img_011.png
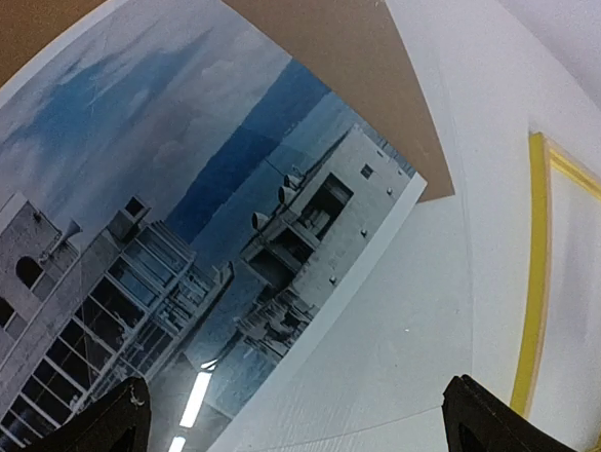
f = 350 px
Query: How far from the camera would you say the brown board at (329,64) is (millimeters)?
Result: 267 mm.
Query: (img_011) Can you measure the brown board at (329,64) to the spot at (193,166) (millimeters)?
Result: 141 mm.
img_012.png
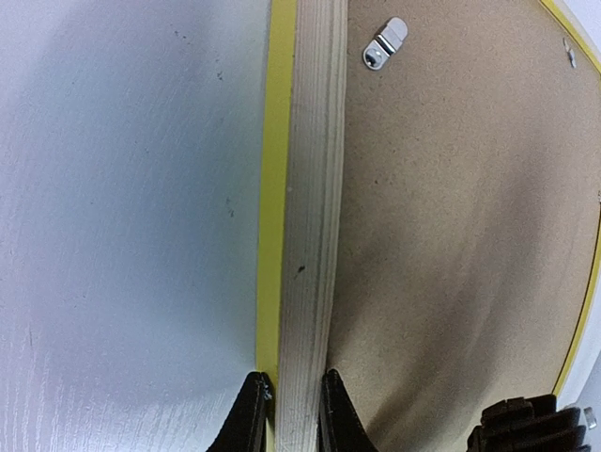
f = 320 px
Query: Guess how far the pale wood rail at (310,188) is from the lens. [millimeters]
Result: 83 mm.
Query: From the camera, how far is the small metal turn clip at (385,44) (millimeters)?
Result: 95 mm.
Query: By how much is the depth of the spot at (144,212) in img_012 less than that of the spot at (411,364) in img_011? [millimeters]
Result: 176 mm.
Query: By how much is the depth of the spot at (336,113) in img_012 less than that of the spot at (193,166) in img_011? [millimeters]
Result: 138 mm.
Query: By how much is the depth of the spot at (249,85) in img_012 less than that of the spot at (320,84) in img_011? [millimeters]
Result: 176 mm.
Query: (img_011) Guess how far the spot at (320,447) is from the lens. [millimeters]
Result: 223 mm.
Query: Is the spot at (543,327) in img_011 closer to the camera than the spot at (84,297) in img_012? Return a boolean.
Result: False
